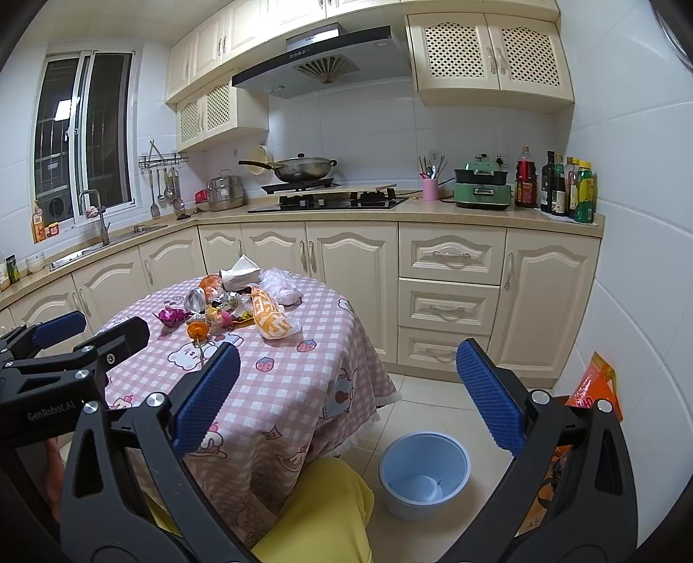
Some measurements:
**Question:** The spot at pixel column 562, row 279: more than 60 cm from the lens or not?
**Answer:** Yes

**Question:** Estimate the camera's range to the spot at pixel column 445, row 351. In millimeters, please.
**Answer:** 1079 mm

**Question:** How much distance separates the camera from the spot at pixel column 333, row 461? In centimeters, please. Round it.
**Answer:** 37 cm

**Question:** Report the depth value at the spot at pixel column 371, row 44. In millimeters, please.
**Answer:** 840 mm

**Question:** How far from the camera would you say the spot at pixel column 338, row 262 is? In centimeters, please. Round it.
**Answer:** 114 cm

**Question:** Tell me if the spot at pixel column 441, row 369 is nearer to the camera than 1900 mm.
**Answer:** Yes

